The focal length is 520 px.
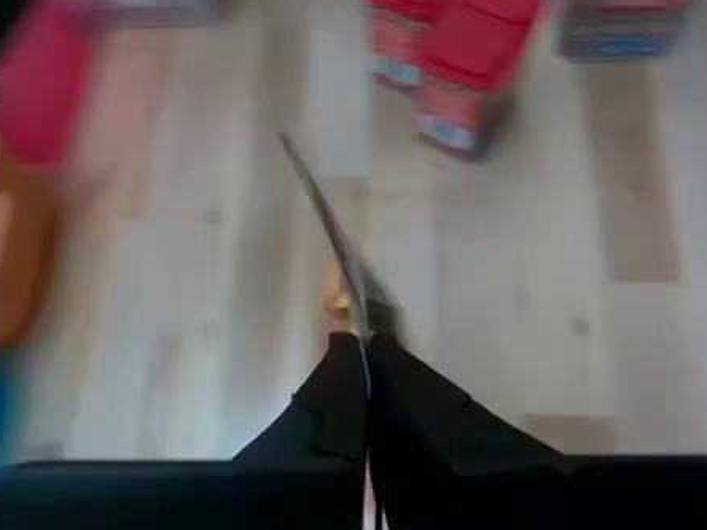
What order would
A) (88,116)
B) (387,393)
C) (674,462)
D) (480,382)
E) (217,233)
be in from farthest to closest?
(88,116), (217,233), (480,382), (387,393), (674,462)

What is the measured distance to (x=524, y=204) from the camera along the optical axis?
0.32 meters

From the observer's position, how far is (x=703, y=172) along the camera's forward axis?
0.32m

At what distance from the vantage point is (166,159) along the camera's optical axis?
358 millimetres

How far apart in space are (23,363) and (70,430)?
0.06 metres

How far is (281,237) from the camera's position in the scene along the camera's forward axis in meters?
0.33

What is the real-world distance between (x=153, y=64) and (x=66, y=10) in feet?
0.24

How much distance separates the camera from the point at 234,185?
34.6 centimetres

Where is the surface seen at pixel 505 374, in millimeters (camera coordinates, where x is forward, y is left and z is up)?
(290, -83, -61)

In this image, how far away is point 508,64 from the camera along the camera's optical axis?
0.26 m

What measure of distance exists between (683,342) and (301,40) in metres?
0.31

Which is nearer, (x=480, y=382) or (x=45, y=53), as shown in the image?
(x=480, y=382)

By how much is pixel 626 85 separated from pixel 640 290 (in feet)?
0.45

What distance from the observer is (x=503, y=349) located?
0.29 m

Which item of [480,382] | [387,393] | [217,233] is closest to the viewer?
[387,393]

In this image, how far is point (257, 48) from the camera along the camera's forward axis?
1.253ft

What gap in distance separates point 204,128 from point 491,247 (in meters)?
0.21

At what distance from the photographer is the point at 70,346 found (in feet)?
1.05

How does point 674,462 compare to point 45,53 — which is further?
point 45,53

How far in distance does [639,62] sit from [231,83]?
0.28 m

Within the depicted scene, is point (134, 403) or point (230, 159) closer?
point (134, 403)

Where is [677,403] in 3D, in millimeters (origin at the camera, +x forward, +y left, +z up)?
(278, -167, -72)

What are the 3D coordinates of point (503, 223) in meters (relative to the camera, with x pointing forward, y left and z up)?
(0.319, -0.090, 0.025)
